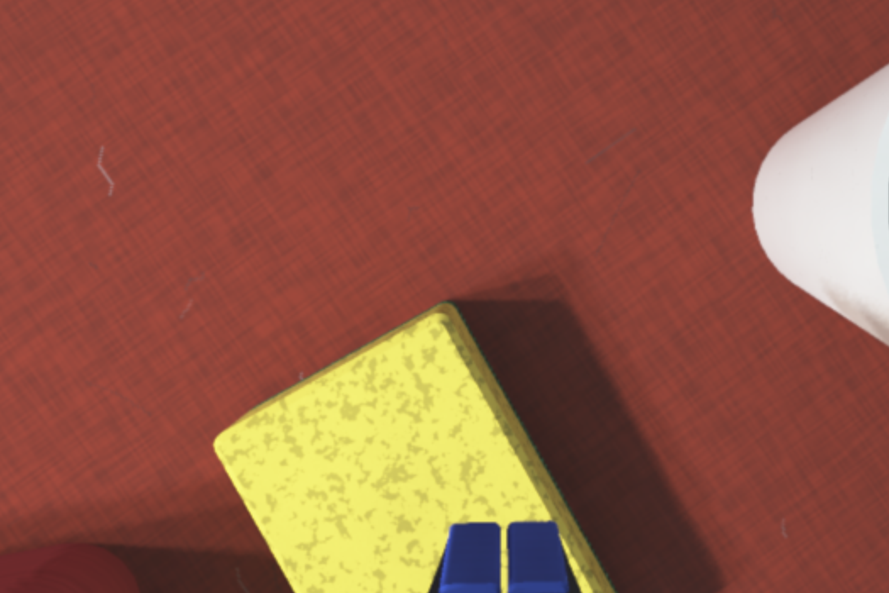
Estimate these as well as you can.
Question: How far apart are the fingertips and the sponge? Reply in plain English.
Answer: The gap from the gripper tips to the sponge is around 0.086 m.

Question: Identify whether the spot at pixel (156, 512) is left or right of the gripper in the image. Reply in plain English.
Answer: To center on the spot at pixel (156, 512), the arm must translate left.

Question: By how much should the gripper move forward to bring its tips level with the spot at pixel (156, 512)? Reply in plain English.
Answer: The approach depth from the fingertips to the spot at pixel (156, 512) is about 0.114 m.

